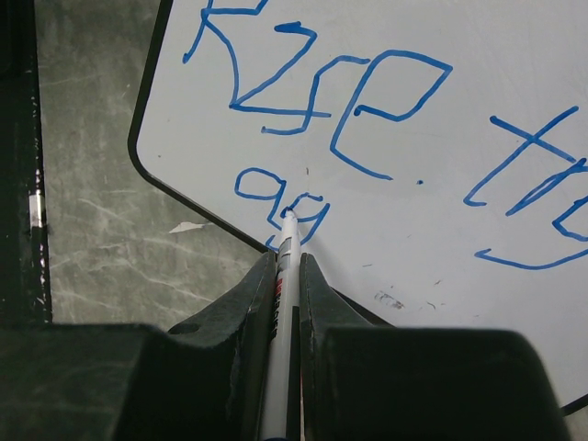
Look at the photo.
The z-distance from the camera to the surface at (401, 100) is 0.157 m.
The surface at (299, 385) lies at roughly 0.090 m from the camera.
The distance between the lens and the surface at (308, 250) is 0.205 m.
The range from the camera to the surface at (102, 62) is 0.293 m.
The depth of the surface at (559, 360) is 0.190 m.
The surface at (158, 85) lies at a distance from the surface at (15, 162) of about 0.192 m.
